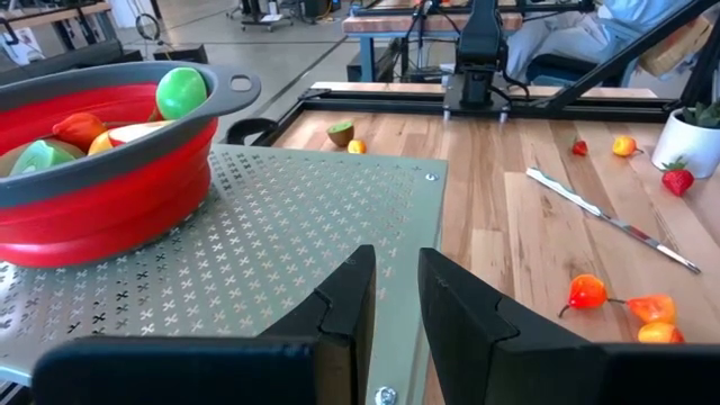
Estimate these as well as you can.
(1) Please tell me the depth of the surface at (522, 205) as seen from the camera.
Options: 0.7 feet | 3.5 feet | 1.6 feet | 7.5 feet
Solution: 1.6 feet
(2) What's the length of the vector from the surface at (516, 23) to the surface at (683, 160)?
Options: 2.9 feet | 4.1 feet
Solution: 4.1 feet
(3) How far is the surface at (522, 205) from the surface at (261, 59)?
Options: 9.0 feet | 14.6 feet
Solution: 14.6 feet
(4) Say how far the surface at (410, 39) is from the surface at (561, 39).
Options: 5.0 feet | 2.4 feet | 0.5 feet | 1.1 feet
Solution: 2.4 feet
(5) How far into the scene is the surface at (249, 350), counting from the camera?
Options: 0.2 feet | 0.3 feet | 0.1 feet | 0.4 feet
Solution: 0.1 feet
